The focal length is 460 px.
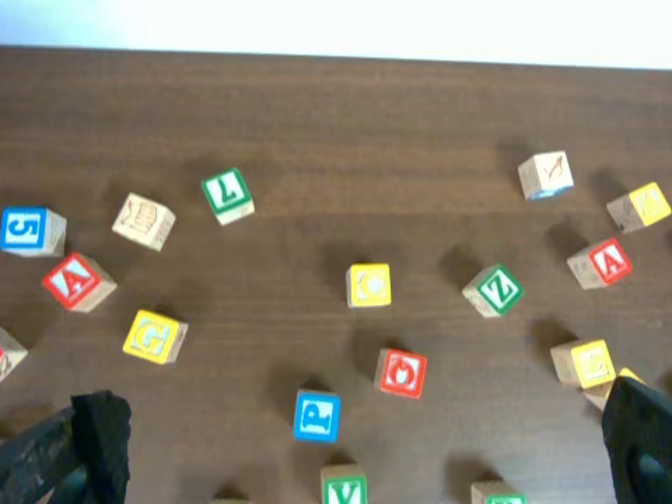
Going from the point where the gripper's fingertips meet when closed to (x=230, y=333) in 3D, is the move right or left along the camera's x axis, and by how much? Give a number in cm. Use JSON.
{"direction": "left", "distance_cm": 8.6}

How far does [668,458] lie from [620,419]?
1.3 cm

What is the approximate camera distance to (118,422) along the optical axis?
0.088 m

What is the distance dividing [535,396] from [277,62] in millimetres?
368

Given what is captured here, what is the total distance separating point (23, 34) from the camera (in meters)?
0.389

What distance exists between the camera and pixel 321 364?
1.193 ft

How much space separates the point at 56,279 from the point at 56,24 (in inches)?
8.50

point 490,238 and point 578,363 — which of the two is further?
point 490,238

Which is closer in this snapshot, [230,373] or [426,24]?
[230,373]

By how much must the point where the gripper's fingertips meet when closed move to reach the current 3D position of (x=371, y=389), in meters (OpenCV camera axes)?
(0.026, 0.077, 0.268)

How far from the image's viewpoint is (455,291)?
0.384m

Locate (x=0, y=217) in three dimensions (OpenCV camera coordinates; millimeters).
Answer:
(-266, -27, 368)

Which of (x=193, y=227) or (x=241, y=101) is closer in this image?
(x=193, y=227)

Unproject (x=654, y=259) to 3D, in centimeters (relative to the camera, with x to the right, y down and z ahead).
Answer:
(29.4, 0.7, 40.5)

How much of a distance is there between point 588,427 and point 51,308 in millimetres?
444

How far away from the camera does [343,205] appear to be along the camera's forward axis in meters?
0.392

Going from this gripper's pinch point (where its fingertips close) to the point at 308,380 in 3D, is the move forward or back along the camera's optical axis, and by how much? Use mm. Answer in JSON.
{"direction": "forward", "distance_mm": 265}

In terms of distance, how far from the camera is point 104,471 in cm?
8.4

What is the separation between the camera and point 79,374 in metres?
0.349

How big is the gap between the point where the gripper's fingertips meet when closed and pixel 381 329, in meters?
0.282

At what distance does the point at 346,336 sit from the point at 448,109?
0.228 meters

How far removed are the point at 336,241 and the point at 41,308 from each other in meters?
0.236

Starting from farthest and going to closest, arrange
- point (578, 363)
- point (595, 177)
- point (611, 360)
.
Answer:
point (595, 177) > point (611, 360) > point (578, 363)

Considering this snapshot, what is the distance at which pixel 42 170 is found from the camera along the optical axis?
37.8cm

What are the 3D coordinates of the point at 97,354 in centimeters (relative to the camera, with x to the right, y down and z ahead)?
(-18.2, 7.9, 35.3)

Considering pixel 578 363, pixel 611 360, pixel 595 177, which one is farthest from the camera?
pixel 595 177

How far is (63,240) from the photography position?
0.366 metres
